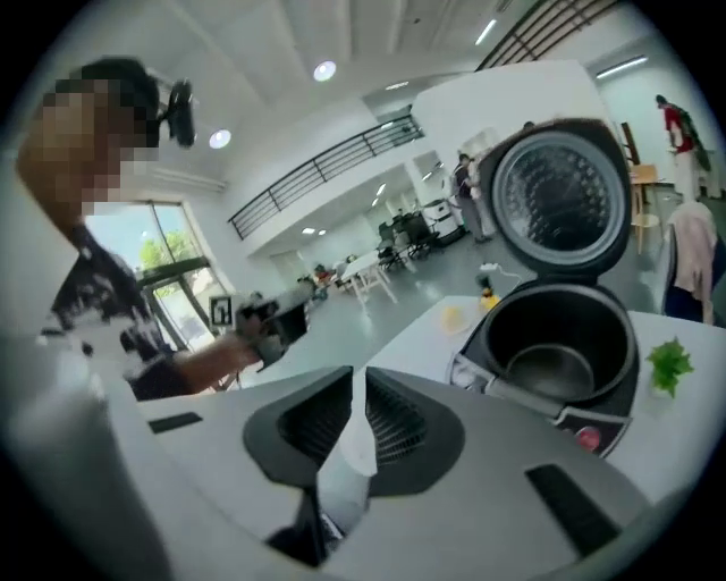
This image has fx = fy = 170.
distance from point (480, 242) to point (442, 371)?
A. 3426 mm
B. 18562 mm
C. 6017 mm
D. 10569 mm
A
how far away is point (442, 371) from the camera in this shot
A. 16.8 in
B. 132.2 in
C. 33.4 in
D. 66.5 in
A
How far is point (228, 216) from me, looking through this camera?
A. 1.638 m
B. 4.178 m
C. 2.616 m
B
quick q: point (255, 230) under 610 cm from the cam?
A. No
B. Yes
B
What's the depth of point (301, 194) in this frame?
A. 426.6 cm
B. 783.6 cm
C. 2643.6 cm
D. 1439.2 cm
A
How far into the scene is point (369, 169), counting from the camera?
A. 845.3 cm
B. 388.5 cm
B
